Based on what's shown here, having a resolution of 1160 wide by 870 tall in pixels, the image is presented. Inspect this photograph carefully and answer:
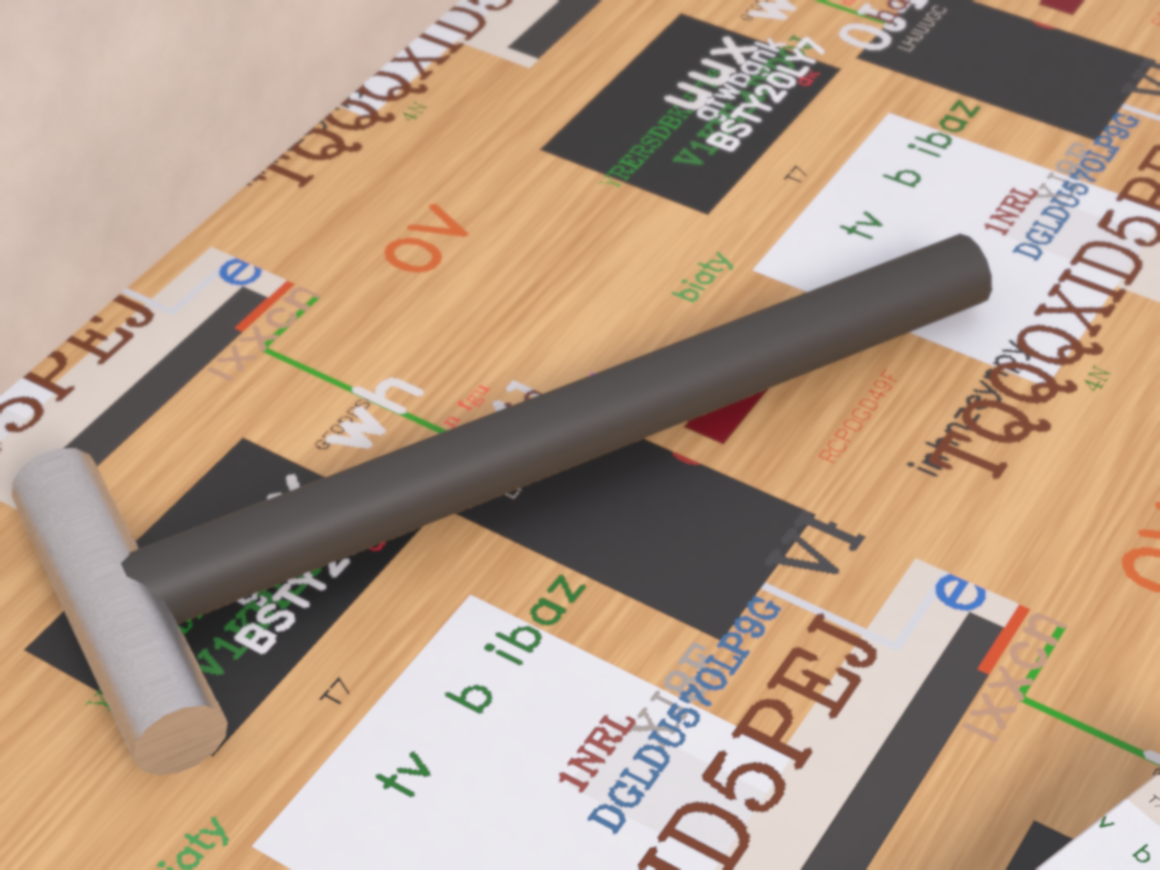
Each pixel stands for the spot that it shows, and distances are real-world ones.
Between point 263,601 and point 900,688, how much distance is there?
0.188 m

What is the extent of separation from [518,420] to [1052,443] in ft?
0.556

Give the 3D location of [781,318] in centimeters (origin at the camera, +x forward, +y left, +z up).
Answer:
(67.0, -6.4, 3.7)

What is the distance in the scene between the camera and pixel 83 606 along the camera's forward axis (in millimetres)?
596

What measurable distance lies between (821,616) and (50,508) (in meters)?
0.228

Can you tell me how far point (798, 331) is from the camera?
66.8cm

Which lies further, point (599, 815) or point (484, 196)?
point (484, 196)

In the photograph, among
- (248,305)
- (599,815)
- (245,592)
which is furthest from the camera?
(248,305)

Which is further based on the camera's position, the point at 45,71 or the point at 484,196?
the point at 484,196

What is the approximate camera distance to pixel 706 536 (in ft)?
2.100

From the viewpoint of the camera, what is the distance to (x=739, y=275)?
72.3 centimetres

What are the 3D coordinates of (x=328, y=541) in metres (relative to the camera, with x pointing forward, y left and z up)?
(0.618, 0.074, -0.031)

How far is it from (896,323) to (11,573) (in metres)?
0.289

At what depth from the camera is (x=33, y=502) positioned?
24.58 inches

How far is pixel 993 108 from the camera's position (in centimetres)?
78.4

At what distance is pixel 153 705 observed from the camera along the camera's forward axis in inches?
22.34

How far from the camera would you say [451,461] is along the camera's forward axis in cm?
63.1

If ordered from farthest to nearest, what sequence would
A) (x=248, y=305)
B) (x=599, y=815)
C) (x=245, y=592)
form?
(x=248, y=305), (x=245, y=592), (x=599, y=815)

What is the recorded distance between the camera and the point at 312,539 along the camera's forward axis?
616mm

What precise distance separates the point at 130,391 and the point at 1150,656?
33.1cm

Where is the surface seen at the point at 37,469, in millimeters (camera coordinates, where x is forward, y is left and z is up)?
(629, 162, -10)

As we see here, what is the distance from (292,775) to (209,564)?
0.067 m

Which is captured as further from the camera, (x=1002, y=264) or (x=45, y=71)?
(x=1002, y=264)
